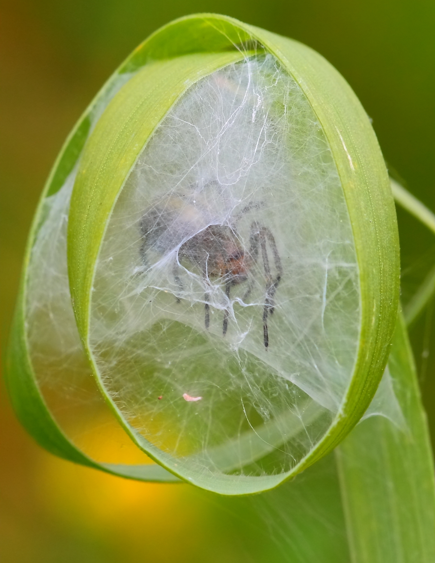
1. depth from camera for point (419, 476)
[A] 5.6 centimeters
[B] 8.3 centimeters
A
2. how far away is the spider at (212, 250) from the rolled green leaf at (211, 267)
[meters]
0.001 meters.
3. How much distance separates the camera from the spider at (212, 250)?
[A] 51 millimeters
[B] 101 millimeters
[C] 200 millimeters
A
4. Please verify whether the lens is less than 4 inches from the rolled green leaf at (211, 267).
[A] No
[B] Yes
B
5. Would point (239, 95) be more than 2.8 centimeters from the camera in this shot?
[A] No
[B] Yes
B
